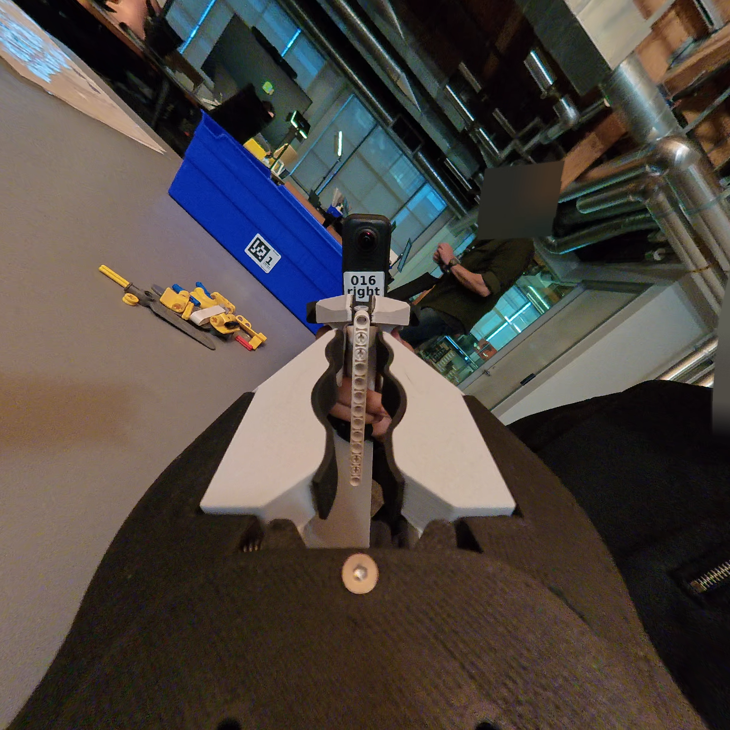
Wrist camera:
Does the blue bin at (x=245, y=221) fall at a range of less than 630 mm from the camera? Format: JSON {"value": true}
Give the range difference of the person at (x=466, y=292) relative to the grey table at (x=79, y=355). Give it in mm. Format: JSON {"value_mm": 1613}
Pick the farther one: the surface at (x=35, y=443) or the surface at (x=471, y=421). Format: JSON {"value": "surface at (x=35, y=443)"}
What's the depth to the surface at (x=200, y=91), in mm? Format: JSON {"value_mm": 4341}
